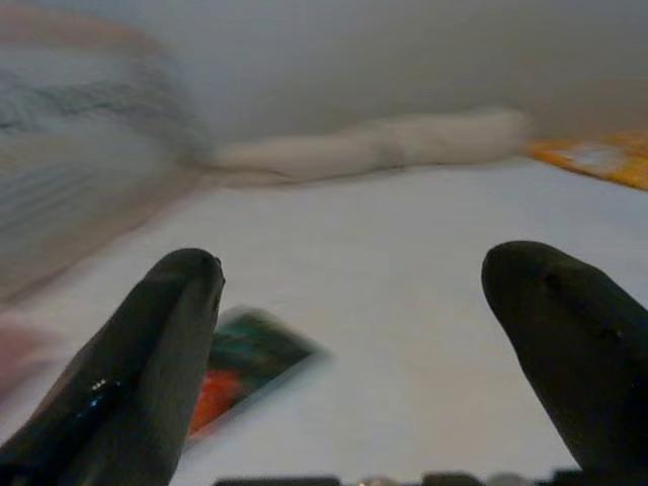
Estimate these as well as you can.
Need depth of pixel (327, 316) from the camera. Roughly is fine.
Answer: It's about 49 cm away.
Say which is nearer to the lens: pixel (352, 395) or pixel (518, 141).
Answer: That's pixel (352, 395).
Tell me the distance from the viewpoint to the packet at (247, 368). Roughly is fine.
Answer: Its depth is about 41 cm.
